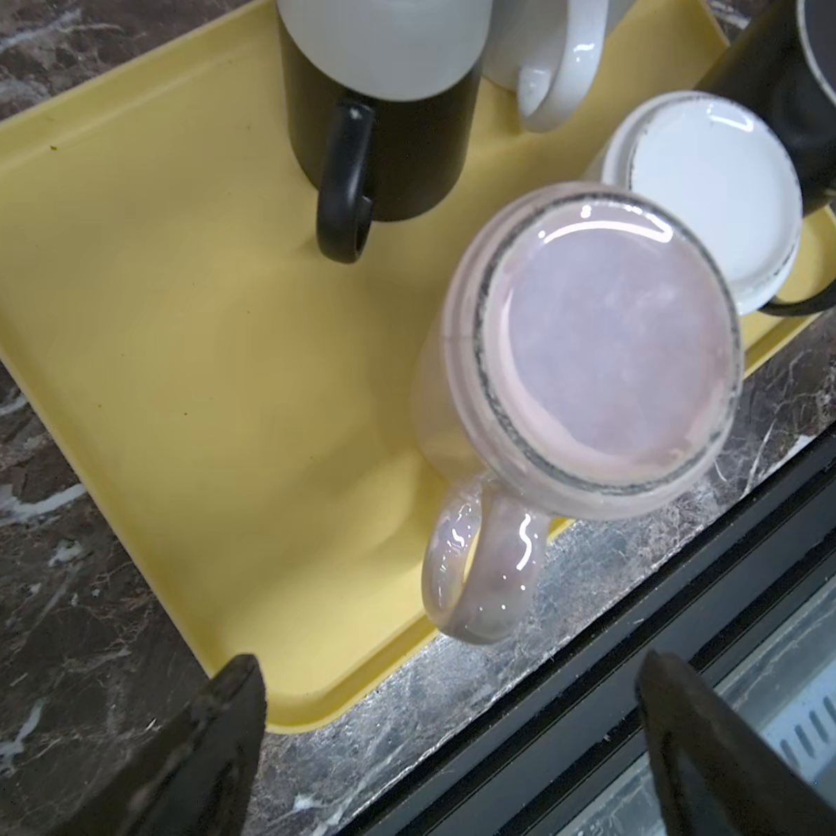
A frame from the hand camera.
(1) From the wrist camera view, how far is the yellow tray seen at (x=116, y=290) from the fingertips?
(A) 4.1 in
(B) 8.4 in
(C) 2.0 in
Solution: (B)
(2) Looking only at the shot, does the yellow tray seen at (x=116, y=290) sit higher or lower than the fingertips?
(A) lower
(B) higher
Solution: (B)
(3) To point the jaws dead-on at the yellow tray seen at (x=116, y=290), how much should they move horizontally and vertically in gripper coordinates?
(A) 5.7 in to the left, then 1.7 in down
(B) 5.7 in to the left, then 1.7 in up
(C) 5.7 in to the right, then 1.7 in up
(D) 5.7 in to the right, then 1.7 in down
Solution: (B)
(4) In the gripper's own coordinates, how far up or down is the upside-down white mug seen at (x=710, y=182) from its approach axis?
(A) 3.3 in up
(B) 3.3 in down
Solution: (A)
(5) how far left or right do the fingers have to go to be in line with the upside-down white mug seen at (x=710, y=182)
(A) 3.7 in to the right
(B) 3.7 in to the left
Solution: (A)
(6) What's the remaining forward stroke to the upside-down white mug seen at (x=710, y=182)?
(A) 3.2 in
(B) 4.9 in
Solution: (B)
